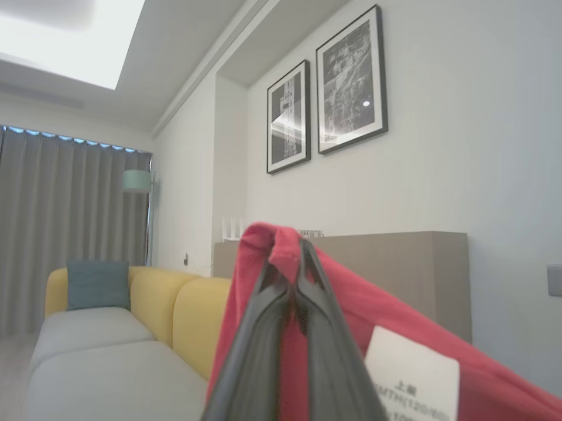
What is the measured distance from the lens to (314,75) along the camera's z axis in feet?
5.596

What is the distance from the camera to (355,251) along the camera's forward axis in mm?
1011

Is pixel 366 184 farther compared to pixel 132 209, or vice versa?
pixel 132 209

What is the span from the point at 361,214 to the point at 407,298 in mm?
558

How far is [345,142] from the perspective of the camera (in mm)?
1441

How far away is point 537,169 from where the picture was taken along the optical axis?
32.50 inches

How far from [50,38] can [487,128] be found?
3061 millimetres

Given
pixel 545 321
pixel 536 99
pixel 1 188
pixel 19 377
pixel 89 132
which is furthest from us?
pixel 89 132

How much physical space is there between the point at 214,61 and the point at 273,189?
3.753 ft

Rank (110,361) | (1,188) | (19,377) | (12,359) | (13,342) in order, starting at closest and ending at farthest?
(110,361)
(19,377)
(12,359)
(13,342)
(1,188)

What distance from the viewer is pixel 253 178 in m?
2.181

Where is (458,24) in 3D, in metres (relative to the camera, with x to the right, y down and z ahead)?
(0.673, -0.709, 1.065)

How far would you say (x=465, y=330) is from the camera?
862mm

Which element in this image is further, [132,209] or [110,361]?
[132,209]

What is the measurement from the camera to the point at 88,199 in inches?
130.67

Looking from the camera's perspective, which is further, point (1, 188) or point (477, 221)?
point (1, 188)

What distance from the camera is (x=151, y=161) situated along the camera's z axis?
3759 millimetres

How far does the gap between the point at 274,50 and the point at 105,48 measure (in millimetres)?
1481

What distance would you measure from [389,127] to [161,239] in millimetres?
2570

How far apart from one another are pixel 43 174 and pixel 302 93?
118.42 inches

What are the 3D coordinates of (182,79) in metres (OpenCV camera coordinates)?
(-0.901, -1.198, 2.683)

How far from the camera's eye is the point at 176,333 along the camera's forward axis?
151.7 centimetres

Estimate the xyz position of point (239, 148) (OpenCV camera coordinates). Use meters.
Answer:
(-0.323, -0.477, 2.257)
